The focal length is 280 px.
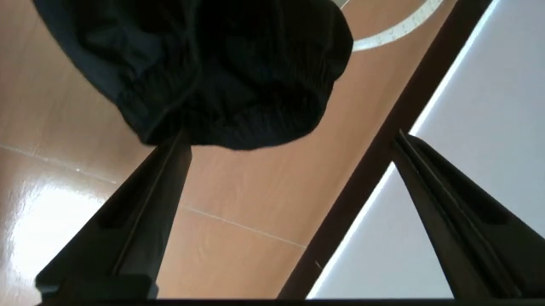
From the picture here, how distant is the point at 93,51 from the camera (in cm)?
20.5

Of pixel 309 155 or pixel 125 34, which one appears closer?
pixel 125 34

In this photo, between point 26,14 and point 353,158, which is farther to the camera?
point 353,158

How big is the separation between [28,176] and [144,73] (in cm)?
45.3

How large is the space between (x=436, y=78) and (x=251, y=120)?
622 mm

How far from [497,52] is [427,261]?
0.47 meters

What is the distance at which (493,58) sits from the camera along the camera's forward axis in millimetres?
589

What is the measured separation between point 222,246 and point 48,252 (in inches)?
13.93

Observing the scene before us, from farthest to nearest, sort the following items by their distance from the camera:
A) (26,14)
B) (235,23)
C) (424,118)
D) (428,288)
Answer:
1. (424,118)
2. (428,288)
3. (26,14)
4. (235,23)

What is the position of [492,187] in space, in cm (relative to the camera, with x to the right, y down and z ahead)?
(39.7, 5.9, 49.5)

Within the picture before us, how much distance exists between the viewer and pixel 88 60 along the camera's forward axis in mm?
207

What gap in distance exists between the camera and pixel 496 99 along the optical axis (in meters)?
0.55

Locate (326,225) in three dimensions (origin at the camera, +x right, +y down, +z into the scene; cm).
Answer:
(15.1, 19.5, 76.1)

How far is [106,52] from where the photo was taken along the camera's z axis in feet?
0.68

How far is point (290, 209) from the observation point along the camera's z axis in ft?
2.40

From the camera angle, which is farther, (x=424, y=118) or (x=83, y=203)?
(x=424, y=118)

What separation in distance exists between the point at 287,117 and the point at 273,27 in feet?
0.27

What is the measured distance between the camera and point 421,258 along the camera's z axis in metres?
0.54

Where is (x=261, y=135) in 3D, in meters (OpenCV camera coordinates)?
(-0.009, -0.017, 0.252)

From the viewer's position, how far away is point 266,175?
0.68 metres

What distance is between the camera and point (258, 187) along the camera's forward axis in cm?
67.7

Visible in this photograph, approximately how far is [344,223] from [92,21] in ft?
2.21

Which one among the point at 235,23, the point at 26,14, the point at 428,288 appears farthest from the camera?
the point at 428,288
